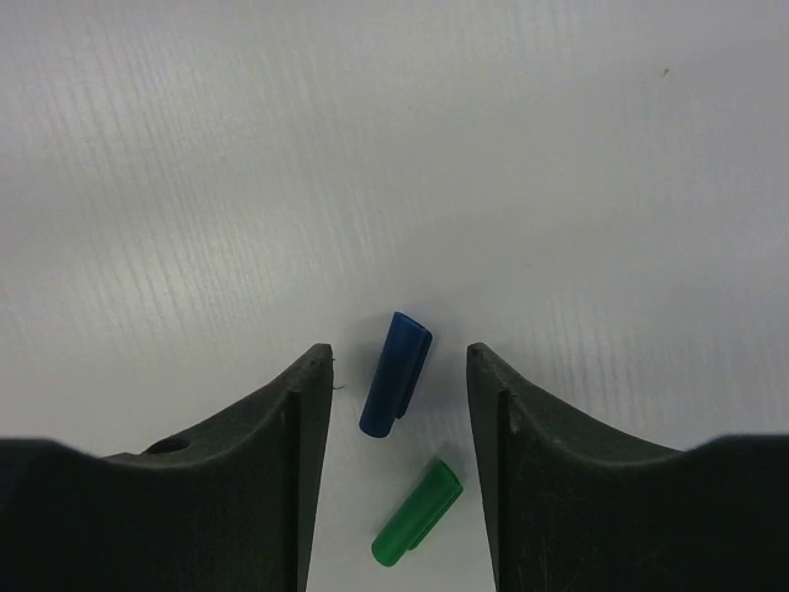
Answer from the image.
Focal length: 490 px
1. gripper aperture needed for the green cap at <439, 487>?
13 millimeters
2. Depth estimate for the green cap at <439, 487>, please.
162 millimeters
